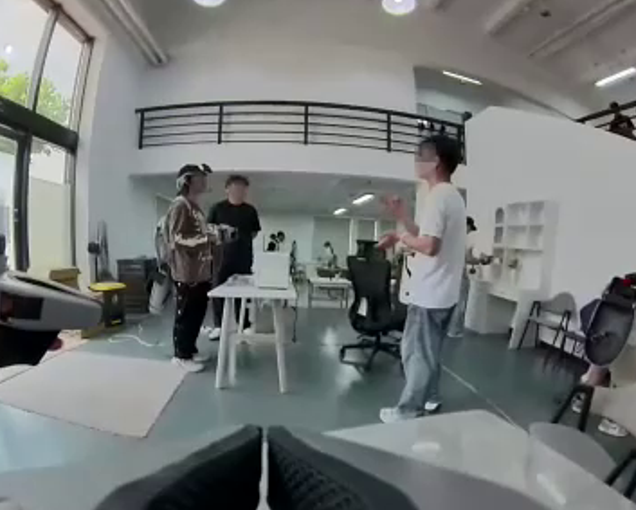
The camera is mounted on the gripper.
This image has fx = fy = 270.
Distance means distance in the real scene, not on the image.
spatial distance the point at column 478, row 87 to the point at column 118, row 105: 7.90 m
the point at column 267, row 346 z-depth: 2.77 m
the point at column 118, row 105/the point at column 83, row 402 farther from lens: the point at column 118, row 105
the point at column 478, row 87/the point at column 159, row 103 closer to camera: the point at column 159, row 103
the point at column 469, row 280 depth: 3.86 m
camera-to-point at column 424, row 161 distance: 1.57 m
